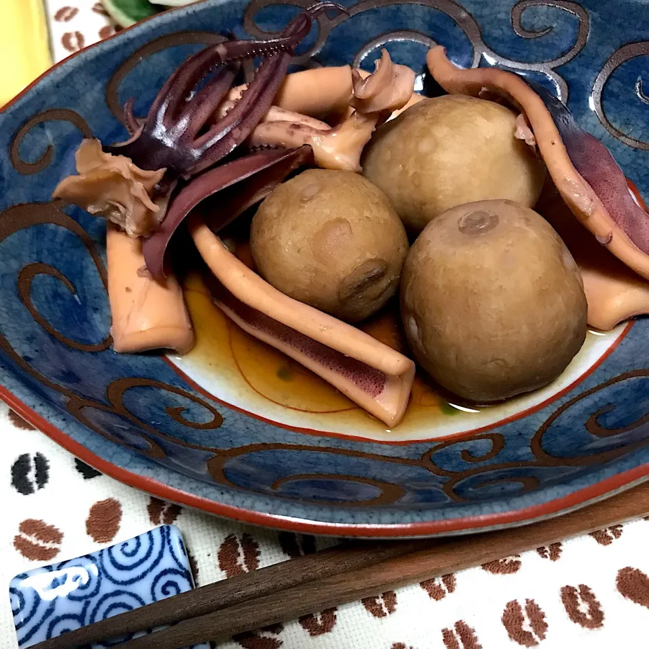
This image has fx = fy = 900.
Say the depth of the squid tentacle at 197,109. (Unit: inches) A rough figure will do. Use a full sentence.

The estimated depth of the squid tentacle at 197,109 from the camera is 8 in.

How far back from the lens is the simmered taro at 493,301? (Unit: inches) A rough figure will do. Use a full sentence.

The distance from the camera to the simmered taro at 493,301 is 8 in.

Guess how far the point at 24,457 is from the lens. (Unit: inches) A rough figure will do. Use a full sentence.

The depth at the point at 24,457 is 8 in.

Camera-to-point at 437,249 range? (Unit: inches) A rough figure will do. Use a full sentence.

The camera sees the point at 437,249 at a depth of 8 in.

Compute the norm of the vector from the simmered taro at 493,301 to the squid tentacle at 197,109. (Unit: inches) A rough figure will do. Use a full sentence.

The simmered taro at 493,301 and the squid tentacle at 197,109 are 3 in apart.

How far does the camera sit from the point at 150,378? (Unit: inches) A rough figure will do. Use a full sentence.

The depth at the point at 150,378 is 8 in.

